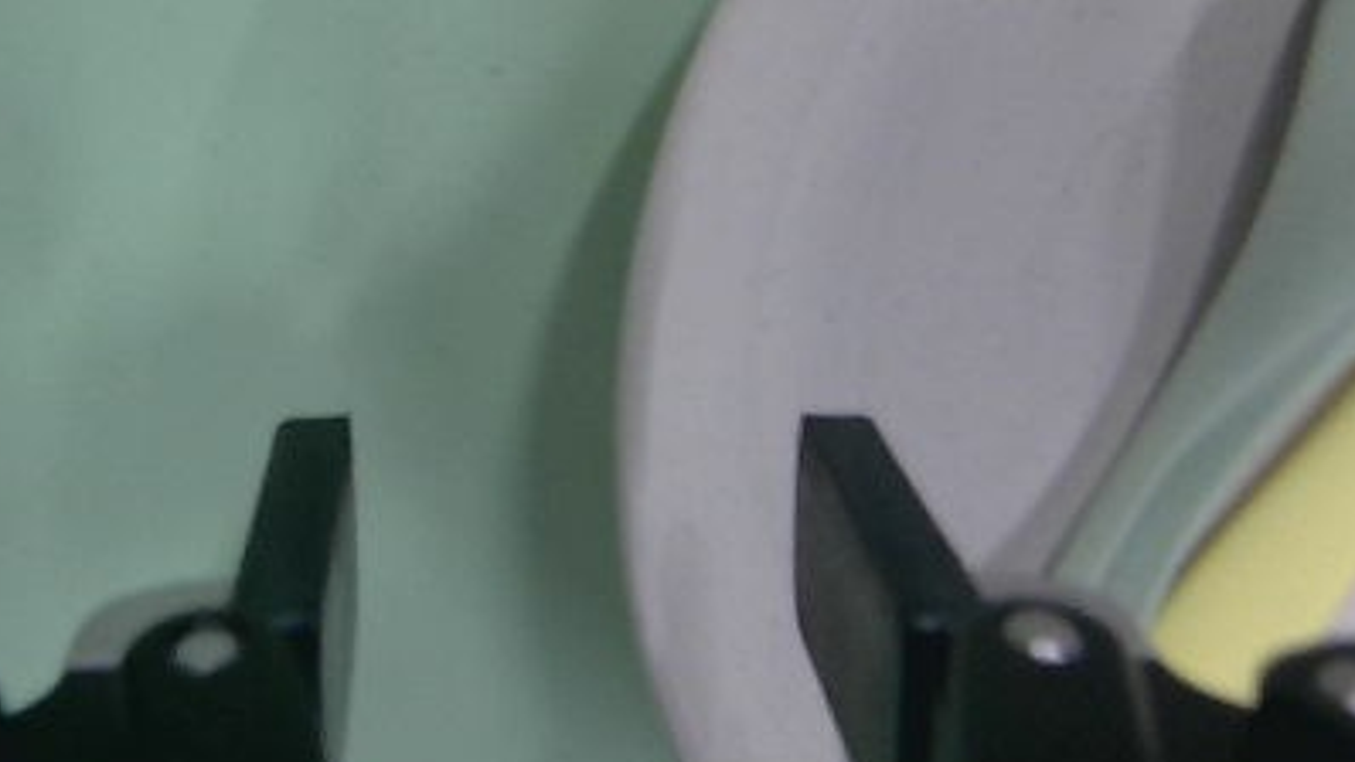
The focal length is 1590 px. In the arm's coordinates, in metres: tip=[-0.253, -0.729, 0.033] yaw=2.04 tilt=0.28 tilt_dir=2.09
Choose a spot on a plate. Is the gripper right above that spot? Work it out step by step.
Plate: at (961, 161)
Going straight down, the gripper lands at: (491, 429)
Offset right in the image ≈ 0.059 m
Offset up in the image ≈ 0.030 m
Image right, in the arm's axes = (cos(yaw), sin(yaw)) = (cos(2.04), sin(2.04)) = (-0.452, 0.892)
Image up, in the arm's axes = (-sin(yaw), cos(yaw)) = (-0.892, -0.452)
Move = offset right · image right + offset up · image up = 0.059 · (-0.452, 0.892) + 0.030 · (-0.892, -0.452) = (-0.053, 0.039) m
New position = tip + move = (-0.253, -0.729) + (-0.053, 0.039) = (-0.306, -0.690) m
Length of the move = √((-0.053)² + 0.039²) = 0.066 m
Lined up (within 0.02 m)? 0.066 ≥ 0.02, so no
